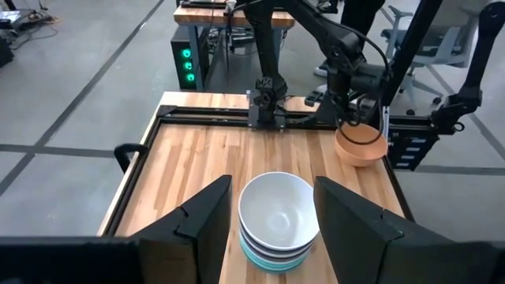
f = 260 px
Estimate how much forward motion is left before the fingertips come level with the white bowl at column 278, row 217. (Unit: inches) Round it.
13 inches.

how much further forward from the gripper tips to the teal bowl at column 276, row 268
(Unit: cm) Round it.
28 centimeters.

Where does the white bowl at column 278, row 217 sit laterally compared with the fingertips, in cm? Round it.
Right 4 centimeters.

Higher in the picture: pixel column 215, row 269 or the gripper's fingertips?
The gripper's fingertips are higher in the picture.

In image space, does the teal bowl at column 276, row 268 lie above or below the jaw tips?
In the picture, the teal bowl at column 276, row 268 is below the jaw tips.

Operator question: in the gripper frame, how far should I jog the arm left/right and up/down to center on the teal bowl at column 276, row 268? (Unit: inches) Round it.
Right 1 inch; down 13 inches.

